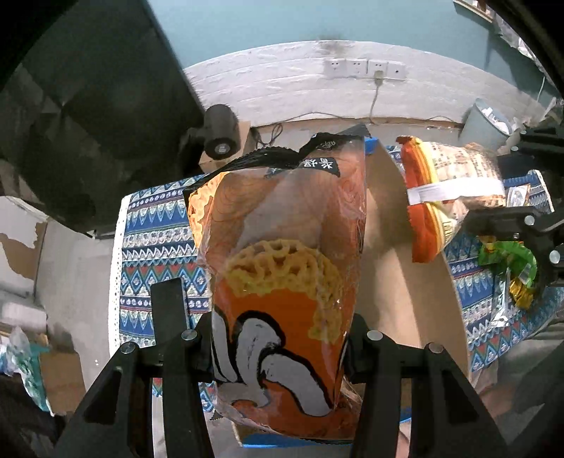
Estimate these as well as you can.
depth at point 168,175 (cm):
56.9
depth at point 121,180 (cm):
40.3
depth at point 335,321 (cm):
6.6
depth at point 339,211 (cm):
7.1
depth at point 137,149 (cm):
42.0
